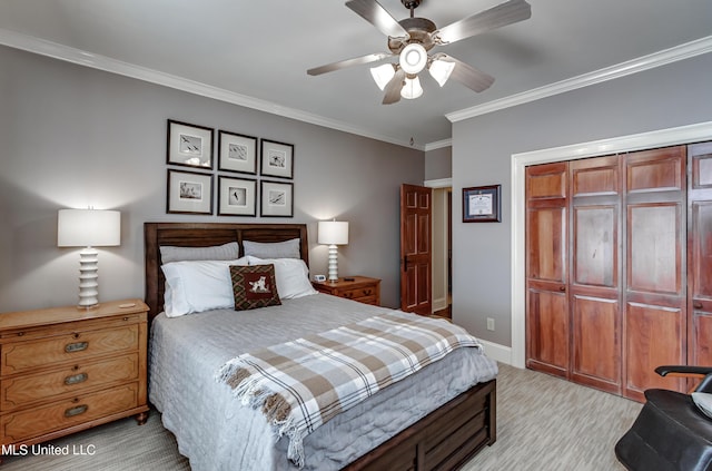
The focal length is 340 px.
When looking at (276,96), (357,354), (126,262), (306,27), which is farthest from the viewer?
(276,96)

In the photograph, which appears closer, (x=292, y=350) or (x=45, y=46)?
(x=292, y=350)

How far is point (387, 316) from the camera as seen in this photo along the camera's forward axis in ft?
7.91

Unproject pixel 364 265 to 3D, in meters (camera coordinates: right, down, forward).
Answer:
(0.11, 0.40, 4.63)

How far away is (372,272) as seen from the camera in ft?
15.5

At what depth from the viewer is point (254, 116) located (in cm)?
360

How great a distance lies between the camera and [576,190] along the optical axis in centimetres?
309

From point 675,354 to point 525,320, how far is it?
3.64 feet

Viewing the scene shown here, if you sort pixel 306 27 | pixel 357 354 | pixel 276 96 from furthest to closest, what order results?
pixel 276 96 > pixel 306 27 > pixel 357 354

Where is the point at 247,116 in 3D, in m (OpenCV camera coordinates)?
(-1.12, -1.22, 3.55)

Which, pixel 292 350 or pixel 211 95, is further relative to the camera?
pixel 211 95

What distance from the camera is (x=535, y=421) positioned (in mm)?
2510

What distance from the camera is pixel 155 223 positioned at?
117 inches

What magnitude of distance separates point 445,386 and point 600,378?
1.97 metres

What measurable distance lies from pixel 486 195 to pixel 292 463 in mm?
3207

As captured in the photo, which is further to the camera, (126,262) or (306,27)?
(126,262)

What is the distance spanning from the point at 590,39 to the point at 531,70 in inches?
19.6

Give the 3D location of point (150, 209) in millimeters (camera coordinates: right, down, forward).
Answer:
(-1776, -221, 2982)

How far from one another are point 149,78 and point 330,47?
162 cm

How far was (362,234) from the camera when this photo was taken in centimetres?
463

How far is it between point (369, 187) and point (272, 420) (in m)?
3.76

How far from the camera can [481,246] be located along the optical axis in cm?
378

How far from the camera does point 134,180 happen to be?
2.90 meters
